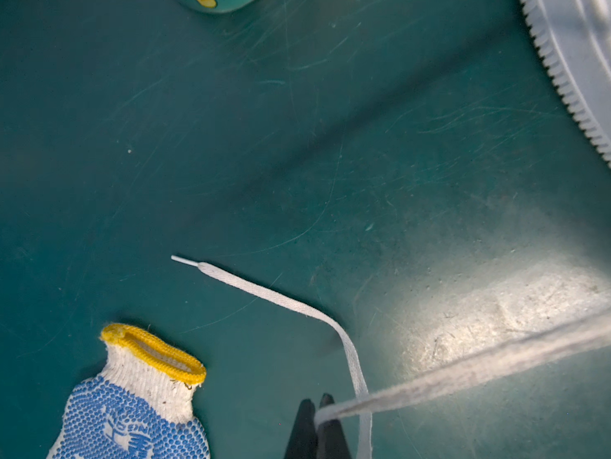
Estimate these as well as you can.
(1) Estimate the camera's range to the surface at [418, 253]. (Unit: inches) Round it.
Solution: 6 inches
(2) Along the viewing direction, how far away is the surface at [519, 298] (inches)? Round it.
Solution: 6 inches
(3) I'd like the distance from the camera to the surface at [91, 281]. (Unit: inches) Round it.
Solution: 8 inches
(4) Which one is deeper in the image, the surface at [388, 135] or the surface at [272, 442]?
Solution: the surface at [272, 442]
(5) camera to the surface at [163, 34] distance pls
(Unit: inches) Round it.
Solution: 7 inches
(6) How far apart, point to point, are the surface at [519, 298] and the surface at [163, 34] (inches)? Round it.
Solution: 10 inches
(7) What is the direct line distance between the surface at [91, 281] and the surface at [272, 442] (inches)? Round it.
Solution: 7 inches
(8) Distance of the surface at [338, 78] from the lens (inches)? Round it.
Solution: 6 inches
